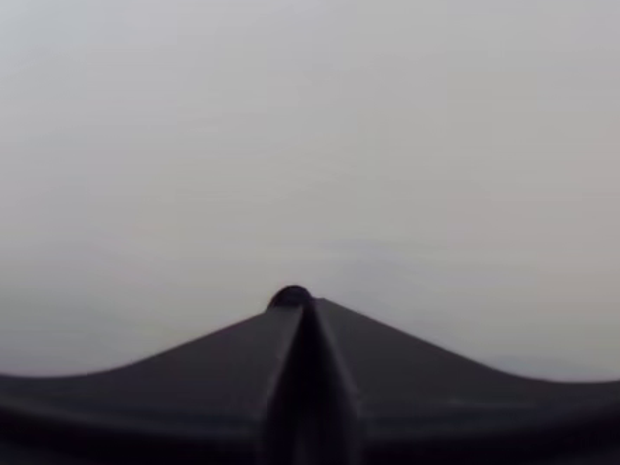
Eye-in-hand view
### Depth of the point at [422, 257] from the viewer in centimetres?
48.4 cm

### Need depth of the point at [163, 47] from the camera. In centimetres, please.
42.0 cm

### Tell me the distance between the point at [422, 257] and the point at [163, 47]. In centimetres, please.
33.0 cm

### So how far is the point at [103, 84] from the point at [561, 372] in centimetres?
61.9 cm

### Taking 30 cm as the threshold, is the point at [481, 336] beyond it from the camera? Yes or no?
Yes

### Which sits in front relative to the camera, the point at [197, 59] or the point at [561, 372]?
The point at [197, 59]

### Let me check the distance from the point at [464, 294] to the point at [197, 59]. In centimetres, please.
36.1 cm

